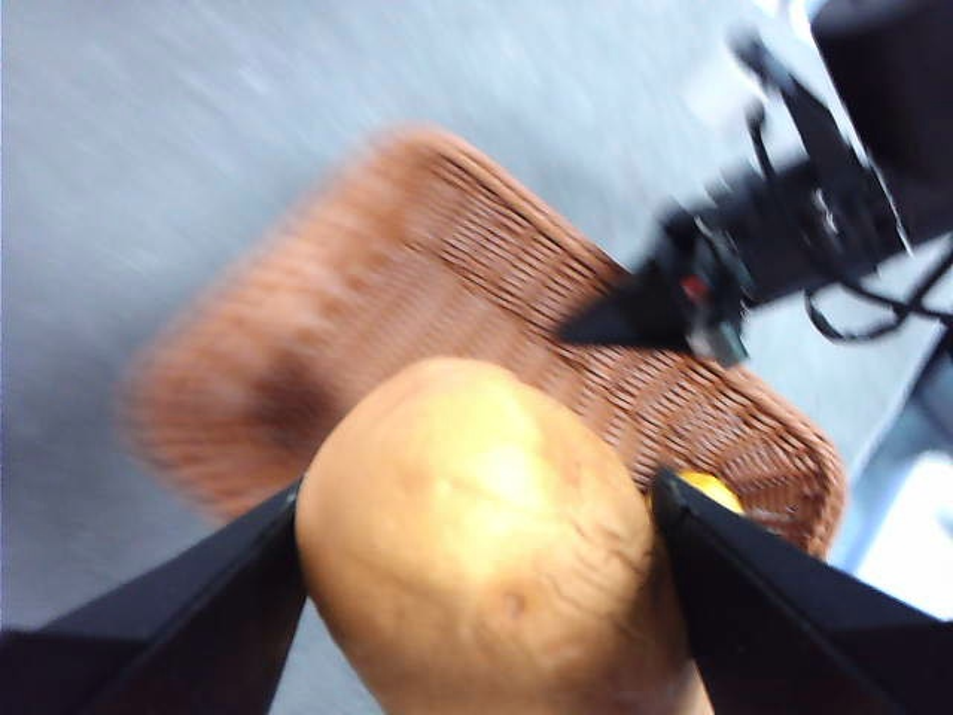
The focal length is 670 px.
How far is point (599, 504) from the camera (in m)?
0.10
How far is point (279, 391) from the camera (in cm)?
33.7
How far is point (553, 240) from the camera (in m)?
0.35
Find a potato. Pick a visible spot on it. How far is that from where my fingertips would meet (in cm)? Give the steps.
Where the fingertips would meet: at (487, 495), depth ≈ 13.3 cm
Potato: at (484, 553), depth ≈ 9.1 cm
Ahead = object depth - fingertip depth = 9.1 - 13.3 = -4.2 cm
Right of the fingertips ≈ 0.0 cm
Down from the fingertips ≈ -0.1 cm
Straight-line distance = sqrt(ahead^2 + right^2 + down^2) = sqrt((-4.2)^2 + 0.0^2 + (-0.1)^2) = 4.2 cm
